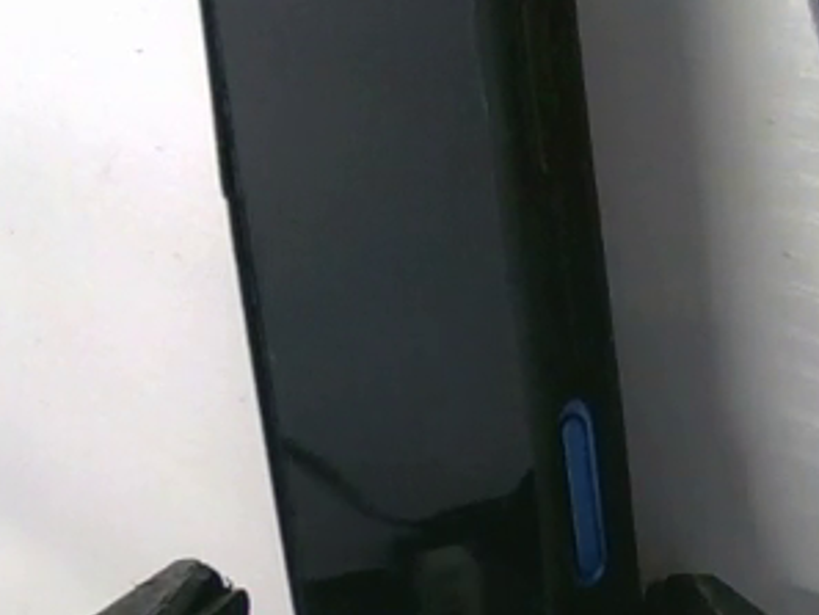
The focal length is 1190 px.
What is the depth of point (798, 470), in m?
0.135
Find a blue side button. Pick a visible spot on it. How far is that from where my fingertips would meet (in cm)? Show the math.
Where the fingertips would meet: at (439, 595), depth ~ 14.9 cm
Blue side button: at (585, 492), depth ~ 12.6 cm
Ahead = object depth - fingertip depth = 12.6 - 14.9 = -2.3 cm
Right of the fingertips ~ 1.6 cm
Down from the fingertips ~ -1.4 cm
Straight-line distance = sqrt(ahead**2 + right**2 + down**2) = sqrt((-2.3)**2 + 1.6**2 + (-1.4)**2) = 3.1 cm
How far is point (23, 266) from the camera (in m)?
0.236
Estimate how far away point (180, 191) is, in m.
0.201
